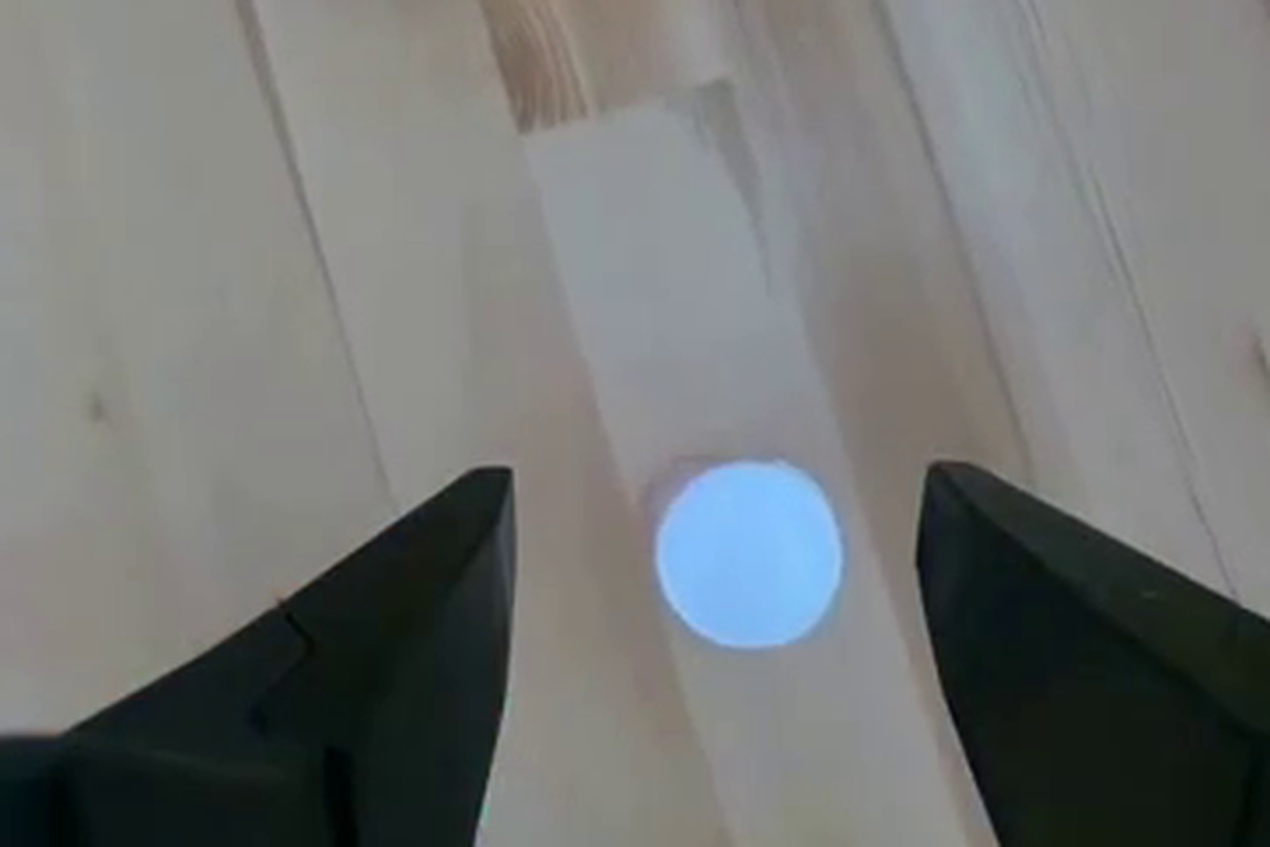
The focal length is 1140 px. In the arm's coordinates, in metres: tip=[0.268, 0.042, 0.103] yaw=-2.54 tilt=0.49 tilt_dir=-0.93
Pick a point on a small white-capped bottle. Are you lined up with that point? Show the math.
Small white-capped bottle: pixel (746, 554)
Going straight down, the gripper lands at: (700, 507)
Error right in the image ≈ 0.007 m
Error up in the image ≈ -0.006 m
Image right, in the arm's axes = (cos(yaw), sin(yaw)) = (cos(-2.54), sin(-2.54)) = (-0.824, -0.566)
Image up, in the arm's axes = (-sin(yaw), cos(yaw)) = (0.566, -0.824)
Move = error right × image right + error up × image up = 0.007 × (-0.824, -0.566) + (-0.006) × (0.566, -0.824) = (-0.009, 0.001) m
Goal = tip + move = (0.268, 0.042) + (-0.009, 0.001) = (0.259, 0.043) m
Distance to move = √((-0.009)² + 0.001²) = 0.009 m
Lined up (within 0.02 m)? 0.009 < 0.02, so yes
